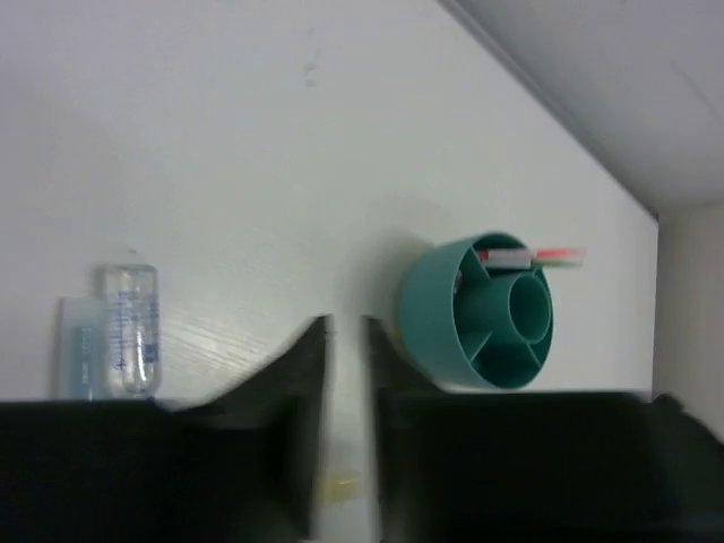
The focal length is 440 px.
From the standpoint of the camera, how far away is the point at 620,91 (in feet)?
2.328

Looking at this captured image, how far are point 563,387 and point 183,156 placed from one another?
53.9 centimetres

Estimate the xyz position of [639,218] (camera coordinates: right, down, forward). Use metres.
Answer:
(0.499, -0.097, 0.802)

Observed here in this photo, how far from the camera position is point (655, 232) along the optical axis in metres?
0.833

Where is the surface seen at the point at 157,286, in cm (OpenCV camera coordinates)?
(-15.3, 1.1, 32.4)

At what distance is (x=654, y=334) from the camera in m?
0.777

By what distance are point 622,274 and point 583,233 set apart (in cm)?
12.5

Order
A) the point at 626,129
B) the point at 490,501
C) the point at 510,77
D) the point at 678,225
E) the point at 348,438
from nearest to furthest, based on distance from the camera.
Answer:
the point at 490,501, the point at 348,438, the point at 510,77, the point at 626,129, the point at 678,225

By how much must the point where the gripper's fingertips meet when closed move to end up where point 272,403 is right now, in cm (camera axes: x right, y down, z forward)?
(-1.0, 0.5, -7.2)

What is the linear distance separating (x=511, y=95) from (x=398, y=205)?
29.0 cm

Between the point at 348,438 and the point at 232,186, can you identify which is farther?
the point at 348,438

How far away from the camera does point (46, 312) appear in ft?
0.930

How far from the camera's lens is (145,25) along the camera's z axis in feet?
1.128

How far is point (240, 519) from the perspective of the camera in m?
0.056

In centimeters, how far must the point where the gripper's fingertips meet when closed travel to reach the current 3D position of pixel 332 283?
26.2

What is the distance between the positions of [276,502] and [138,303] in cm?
29.1

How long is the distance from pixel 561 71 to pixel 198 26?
22.64 inches

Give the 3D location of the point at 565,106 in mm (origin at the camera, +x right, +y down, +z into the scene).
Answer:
(331, -274, 731)

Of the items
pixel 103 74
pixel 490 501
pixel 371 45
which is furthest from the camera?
pixel 371 45

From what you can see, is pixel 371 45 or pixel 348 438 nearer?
pixel 348 438

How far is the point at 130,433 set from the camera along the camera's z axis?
3.3 cm

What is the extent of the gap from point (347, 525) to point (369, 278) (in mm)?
222

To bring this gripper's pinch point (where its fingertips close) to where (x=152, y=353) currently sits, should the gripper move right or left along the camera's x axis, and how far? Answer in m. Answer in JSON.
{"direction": "left", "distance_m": 0.146}

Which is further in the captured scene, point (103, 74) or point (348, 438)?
point (348, 438)

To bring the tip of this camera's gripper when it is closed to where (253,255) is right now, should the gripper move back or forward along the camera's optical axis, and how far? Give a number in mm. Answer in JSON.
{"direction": "forward", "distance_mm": 220}

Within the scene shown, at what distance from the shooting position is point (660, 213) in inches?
36.95

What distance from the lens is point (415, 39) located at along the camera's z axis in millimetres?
522
